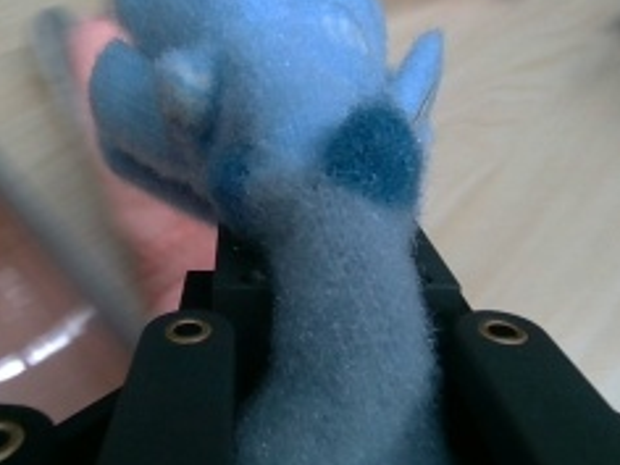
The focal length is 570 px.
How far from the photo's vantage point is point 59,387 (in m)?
0.21

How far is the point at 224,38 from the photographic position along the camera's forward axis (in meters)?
0.09

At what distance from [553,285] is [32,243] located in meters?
0.24

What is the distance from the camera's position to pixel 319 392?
72mm

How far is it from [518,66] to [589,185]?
8.6cm

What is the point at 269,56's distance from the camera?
0.272 feet

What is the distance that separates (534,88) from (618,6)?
0.397 ft

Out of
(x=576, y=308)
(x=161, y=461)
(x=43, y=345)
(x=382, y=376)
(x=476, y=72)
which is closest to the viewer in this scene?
(x=161, y=461)

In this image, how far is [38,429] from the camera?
6.0cm

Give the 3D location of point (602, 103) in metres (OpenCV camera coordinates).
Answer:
(0.175, -0.078, 0.354)

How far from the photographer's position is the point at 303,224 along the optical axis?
0.08 meters

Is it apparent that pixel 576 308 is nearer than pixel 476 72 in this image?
Yes

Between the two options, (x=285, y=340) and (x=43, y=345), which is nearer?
(x=285, y=340)

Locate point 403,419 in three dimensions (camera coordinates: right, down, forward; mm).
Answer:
(11, 23, 71)

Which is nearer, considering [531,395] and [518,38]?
[531,395]

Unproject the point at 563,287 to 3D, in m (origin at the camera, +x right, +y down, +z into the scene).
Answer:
(0.120, 0.026, 0.286)

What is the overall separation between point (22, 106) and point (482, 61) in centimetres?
26.2

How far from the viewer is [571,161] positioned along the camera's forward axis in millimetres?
326

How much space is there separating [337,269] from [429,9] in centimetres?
32.9

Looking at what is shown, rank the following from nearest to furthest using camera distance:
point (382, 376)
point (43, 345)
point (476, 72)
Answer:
point (382, 376)
point (43, 345)
point (476, 72)

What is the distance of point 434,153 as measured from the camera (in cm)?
30.7

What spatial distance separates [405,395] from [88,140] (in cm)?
23.4

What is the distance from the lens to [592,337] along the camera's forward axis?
0.28 metres
